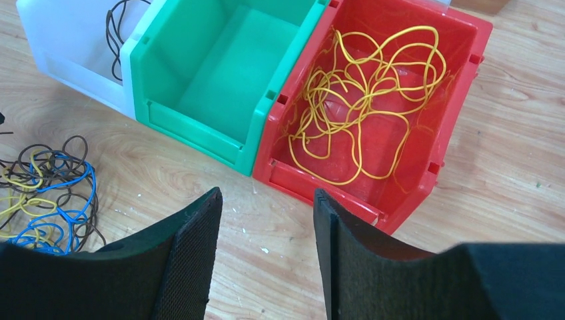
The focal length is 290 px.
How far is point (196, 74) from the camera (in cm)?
30.0
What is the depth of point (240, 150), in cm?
23.1
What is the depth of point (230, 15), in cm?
31.1
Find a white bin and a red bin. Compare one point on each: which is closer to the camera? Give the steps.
White bin: pixel (63, 23), depth ≈ 27.5 cm
Red bin: pixel (381, 199), depth ≈ 24.9 cm
Depths: 24.9 < 27.5
Closer: red bin
